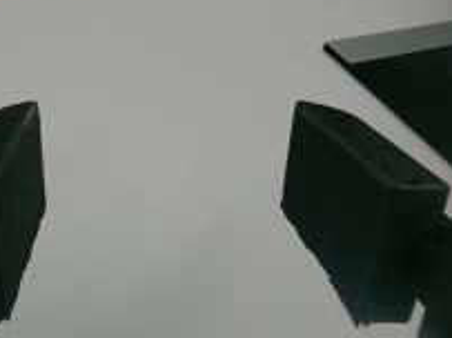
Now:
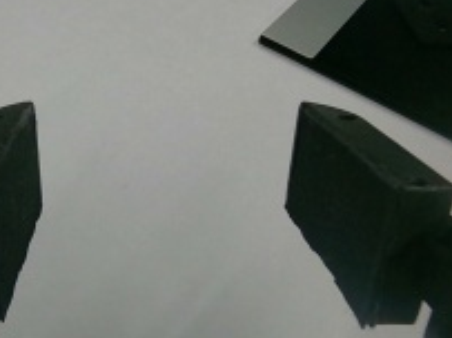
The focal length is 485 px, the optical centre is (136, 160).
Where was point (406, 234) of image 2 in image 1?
on the gripper
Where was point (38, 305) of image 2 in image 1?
out of view
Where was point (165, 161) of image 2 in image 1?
[235, 240]
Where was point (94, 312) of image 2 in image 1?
out of view
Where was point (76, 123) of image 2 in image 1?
[152, 198]
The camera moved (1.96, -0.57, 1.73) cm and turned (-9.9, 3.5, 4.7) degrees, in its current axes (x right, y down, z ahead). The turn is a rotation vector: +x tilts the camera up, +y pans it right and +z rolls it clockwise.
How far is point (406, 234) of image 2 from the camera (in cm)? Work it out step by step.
In image 1: it moves with the camera, so can't triangulate
Depth ≈ 7.8 cm
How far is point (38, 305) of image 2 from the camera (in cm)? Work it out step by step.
In image 1: out of view, so can't triangulate
Depth ≈ 16.6 cm
